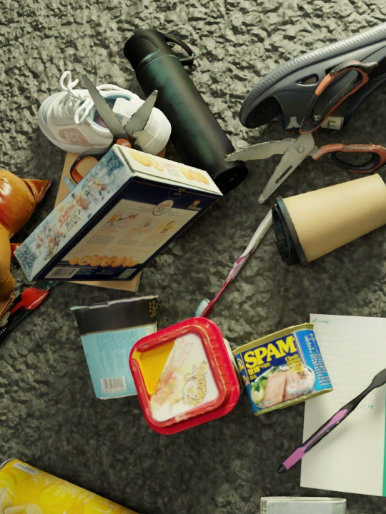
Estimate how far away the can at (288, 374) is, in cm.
78.4
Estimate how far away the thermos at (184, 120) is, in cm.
87.6
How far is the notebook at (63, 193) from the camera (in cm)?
90.6
